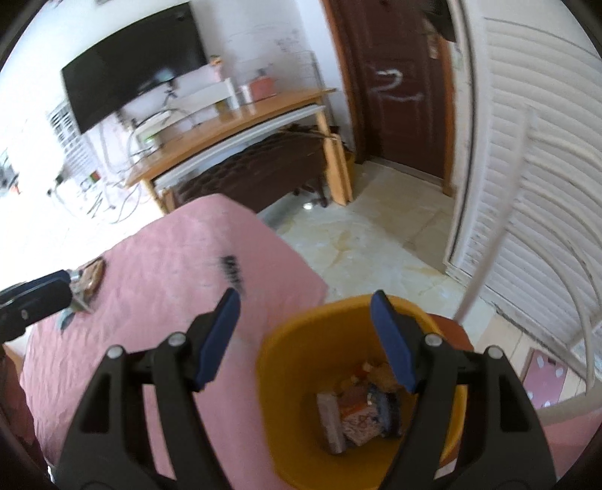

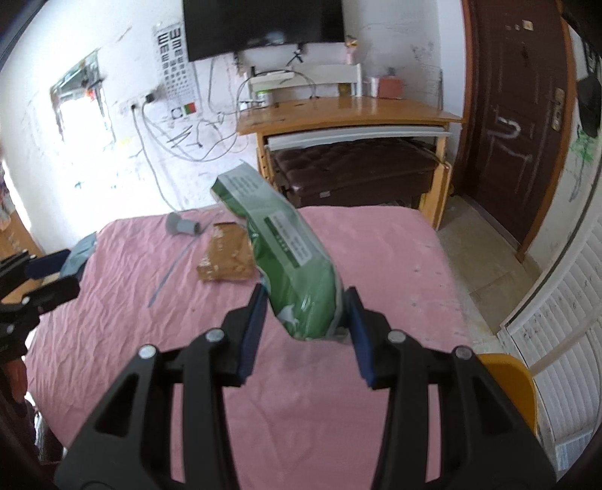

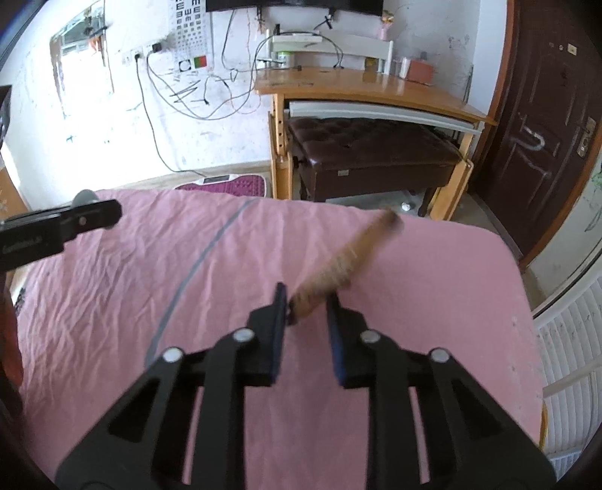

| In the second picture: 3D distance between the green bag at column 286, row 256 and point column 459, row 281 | 1.25 m |
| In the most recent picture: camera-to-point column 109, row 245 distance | 0.17 m |
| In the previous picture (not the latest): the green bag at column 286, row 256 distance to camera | 0.11 m |
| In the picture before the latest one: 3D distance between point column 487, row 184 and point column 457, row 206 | 0.31 m |
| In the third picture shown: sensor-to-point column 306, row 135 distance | 0.94 m |
